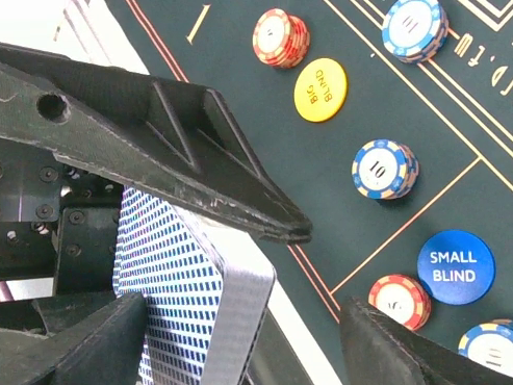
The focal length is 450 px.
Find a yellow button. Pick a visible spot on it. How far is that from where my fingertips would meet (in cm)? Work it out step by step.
Where the fingertips would meet: at (242, 302), depth ≈ 14.9 cm
Yellow button: at (321, 86), depth ≈ 35.8 cm
Ahead = object depth - fingertip depth = 35.8 - 14.9 = 20.9 cm
Right of the fingertips ≈ 5.8 cm
Down from the fingertips ≈ -14.5 cm
Distance = √(ahead² + right² + down²) = √(20.9² + 5.8² + (-14.5)²) = 26.1 cm
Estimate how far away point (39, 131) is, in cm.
13.1
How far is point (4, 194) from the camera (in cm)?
15.8
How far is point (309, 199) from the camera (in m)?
0.377
